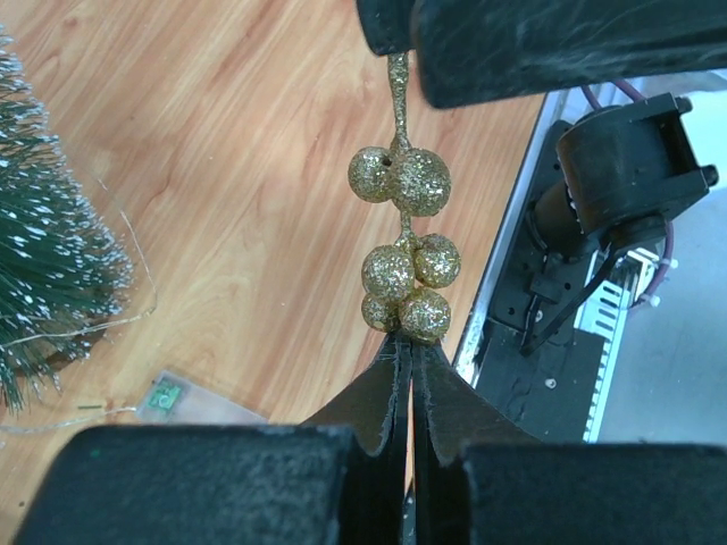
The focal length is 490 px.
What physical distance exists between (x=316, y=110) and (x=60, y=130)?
0.603ft

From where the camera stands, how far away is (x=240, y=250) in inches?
14.62

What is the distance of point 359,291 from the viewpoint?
376 mm

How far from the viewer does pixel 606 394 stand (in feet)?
1.247

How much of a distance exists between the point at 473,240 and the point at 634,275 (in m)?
0.151

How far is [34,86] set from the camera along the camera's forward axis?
0.379 meters

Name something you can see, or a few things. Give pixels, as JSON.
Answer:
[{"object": "gold glitter berry sprig", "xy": [403, 233]}]

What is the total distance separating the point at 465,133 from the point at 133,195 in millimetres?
268

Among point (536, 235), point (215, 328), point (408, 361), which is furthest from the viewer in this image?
point (536, 235)

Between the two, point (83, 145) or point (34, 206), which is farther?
point (83, 145)

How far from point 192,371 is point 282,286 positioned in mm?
84

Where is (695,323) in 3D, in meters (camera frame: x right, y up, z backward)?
(0.297, -0.045, -0.408)

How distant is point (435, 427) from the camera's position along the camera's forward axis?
0.074 meters

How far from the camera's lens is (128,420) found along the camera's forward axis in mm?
333

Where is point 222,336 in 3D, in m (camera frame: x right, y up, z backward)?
(-0.098, -0.045, -0.355)

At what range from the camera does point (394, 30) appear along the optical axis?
8.7cm

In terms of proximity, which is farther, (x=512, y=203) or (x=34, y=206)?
(x=512, y=203)

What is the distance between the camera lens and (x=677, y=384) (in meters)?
0.391
